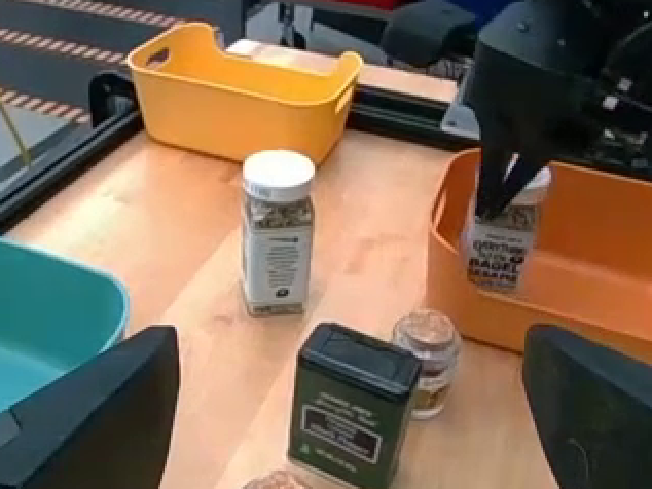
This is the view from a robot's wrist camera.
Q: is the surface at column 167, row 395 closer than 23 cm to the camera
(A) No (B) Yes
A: B
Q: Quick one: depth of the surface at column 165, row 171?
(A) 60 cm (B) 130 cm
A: A
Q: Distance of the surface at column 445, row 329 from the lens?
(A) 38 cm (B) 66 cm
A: A
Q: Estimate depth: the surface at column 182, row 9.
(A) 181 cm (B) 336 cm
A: B
